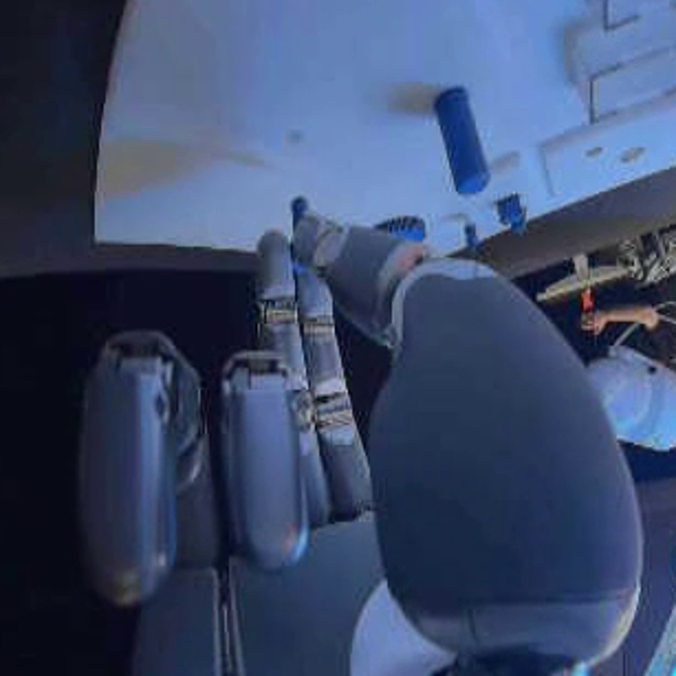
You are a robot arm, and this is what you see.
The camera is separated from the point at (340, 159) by 0.168 meters.
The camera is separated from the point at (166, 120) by 0.107 meters.
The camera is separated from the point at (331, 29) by 0.089 meters.
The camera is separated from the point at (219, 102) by 0.109 meters.
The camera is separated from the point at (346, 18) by 0.086 meters.
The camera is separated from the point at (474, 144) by 0.107 meters.
